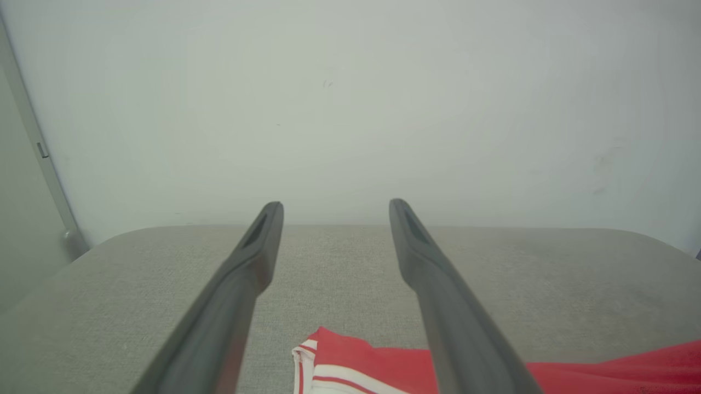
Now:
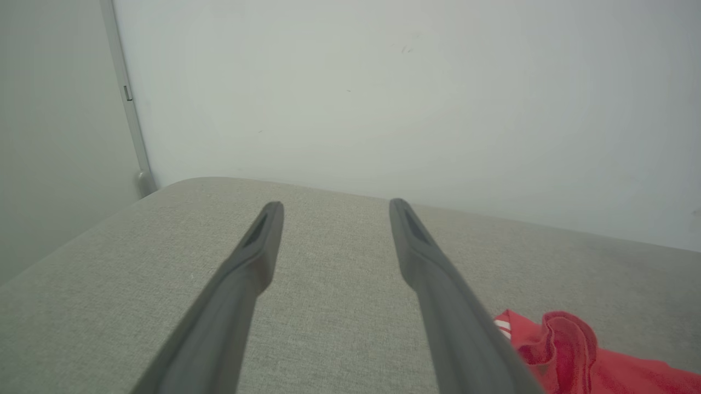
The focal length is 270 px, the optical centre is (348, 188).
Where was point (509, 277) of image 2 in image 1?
hidden
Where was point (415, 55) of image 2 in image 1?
[336, 87]
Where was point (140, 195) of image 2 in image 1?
[70, 256]
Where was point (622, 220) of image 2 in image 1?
[539, 209]
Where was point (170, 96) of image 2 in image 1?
[90, 147]
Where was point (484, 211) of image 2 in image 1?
[422, 219]
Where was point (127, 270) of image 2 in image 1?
[56, 350]
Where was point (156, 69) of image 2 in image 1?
[72, 122]
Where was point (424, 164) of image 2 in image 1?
[361, 184]
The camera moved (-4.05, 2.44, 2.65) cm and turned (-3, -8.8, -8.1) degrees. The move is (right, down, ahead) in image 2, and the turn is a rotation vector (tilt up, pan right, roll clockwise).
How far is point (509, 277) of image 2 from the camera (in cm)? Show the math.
In image 1: hidden, so can't triangulate
Estimated depth ≈ 31.3 cm
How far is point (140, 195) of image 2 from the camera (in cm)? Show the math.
In image 1: (70, 256)
Lens distortion: too large to triangulate
Estimated depth ≈ 74.2 cm
